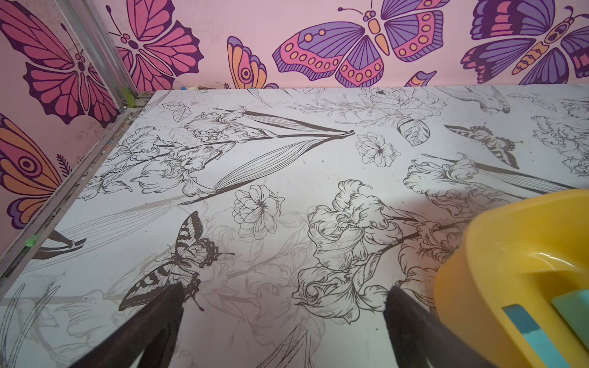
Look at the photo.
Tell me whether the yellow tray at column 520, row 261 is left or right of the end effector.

Right

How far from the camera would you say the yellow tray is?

18.0 cm

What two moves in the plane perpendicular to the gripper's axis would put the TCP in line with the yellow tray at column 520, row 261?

Right by 20.3 cm / down by 5.2 cm

